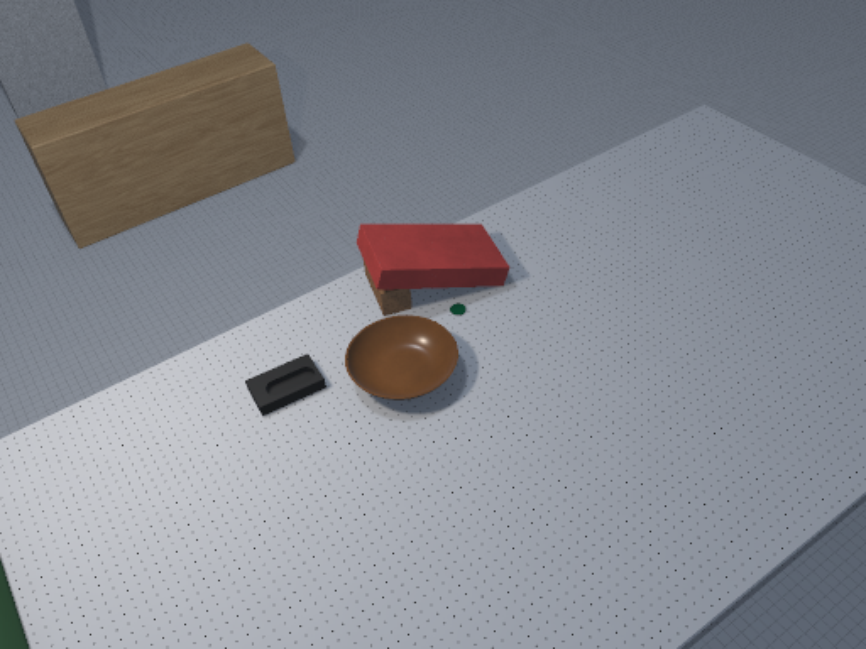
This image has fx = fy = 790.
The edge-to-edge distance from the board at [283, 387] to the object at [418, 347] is 3 centimeters.
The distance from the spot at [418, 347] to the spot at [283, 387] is 18 centimeters.
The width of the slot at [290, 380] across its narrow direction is 3 centimeters.
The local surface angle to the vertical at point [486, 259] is 73 deg.
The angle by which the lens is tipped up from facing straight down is 45 deg.
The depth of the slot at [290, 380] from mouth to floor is 1 centimeter.
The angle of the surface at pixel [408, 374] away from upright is 90 deg.
